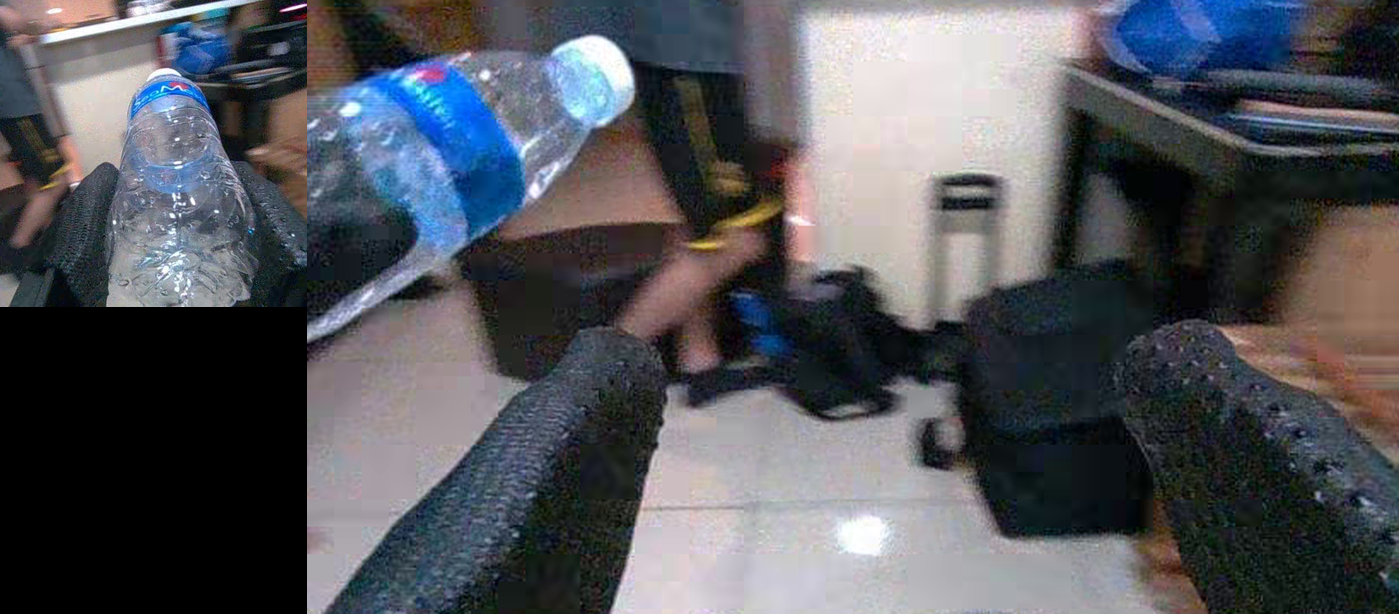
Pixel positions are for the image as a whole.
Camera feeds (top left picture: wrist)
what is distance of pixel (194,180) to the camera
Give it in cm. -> ~7.5cm.
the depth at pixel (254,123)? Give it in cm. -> ~88.8cm.
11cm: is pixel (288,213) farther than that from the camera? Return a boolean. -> False
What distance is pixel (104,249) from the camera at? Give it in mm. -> ~68mm.
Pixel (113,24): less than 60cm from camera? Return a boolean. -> False
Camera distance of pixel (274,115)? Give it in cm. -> ~91.3cm.
